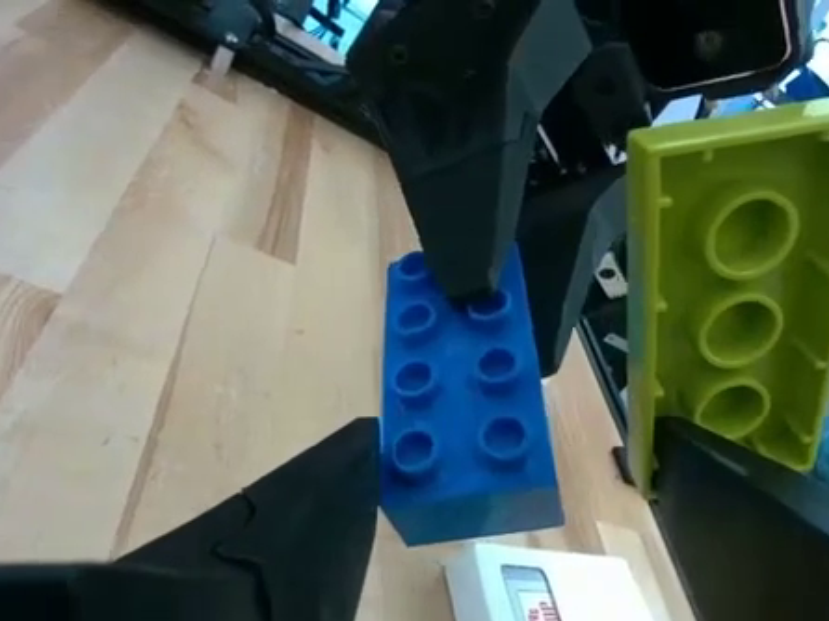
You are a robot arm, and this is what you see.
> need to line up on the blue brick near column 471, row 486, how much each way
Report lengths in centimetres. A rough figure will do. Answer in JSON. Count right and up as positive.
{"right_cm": -1, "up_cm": 0}
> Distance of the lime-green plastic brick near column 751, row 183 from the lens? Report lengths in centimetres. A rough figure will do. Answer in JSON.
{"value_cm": 9}
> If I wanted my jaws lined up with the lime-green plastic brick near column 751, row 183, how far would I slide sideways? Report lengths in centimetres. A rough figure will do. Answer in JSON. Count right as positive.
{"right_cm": 3}
